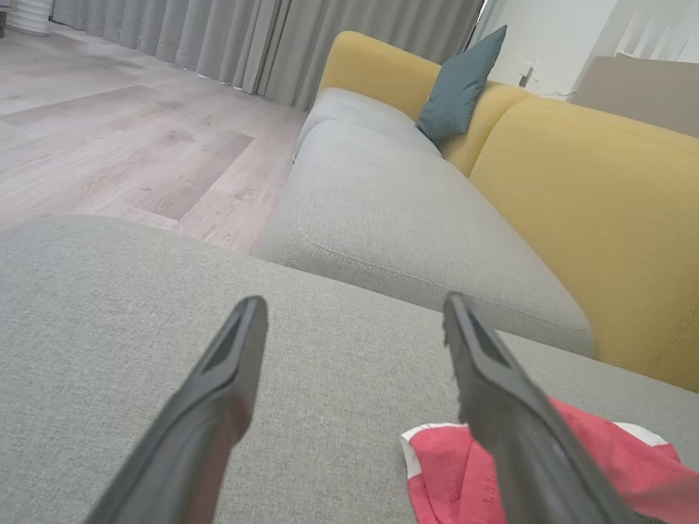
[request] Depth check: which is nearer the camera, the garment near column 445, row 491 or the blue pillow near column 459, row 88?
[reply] garment
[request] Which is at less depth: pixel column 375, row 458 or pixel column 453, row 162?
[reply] pixel column 375, row 458
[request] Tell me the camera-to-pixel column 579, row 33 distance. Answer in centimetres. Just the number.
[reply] 184.7
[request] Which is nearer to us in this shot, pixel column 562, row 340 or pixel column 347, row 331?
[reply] pixel column 347, row 331
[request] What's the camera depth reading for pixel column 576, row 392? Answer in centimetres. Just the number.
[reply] 42.9
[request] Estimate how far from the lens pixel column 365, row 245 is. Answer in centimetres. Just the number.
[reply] 67.2
